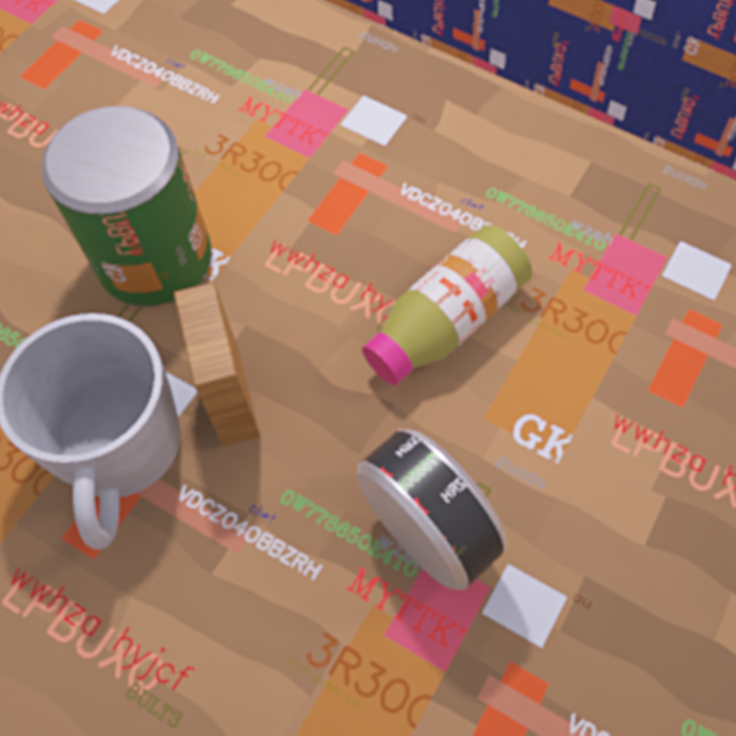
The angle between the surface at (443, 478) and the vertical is 86 degrees.
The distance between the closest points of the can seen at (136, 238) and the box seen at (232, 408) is 5 cm.
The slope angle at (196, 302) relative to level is 0 degrees.
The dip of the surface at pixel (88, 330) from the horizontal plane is 88 degrees.
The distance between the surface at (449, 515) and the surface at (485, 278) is 16 cm.
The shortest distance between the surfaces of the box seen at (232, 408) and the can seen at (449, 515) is 7 cm.
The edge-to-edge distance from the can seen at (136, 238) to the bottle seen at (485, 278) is 12 cm.
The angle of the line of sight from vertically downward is 26 degrees.
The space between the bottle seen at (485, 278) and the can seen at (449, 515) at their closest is 4 cm.
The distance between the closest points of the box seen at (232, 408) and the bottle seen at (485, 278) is 7 cm.
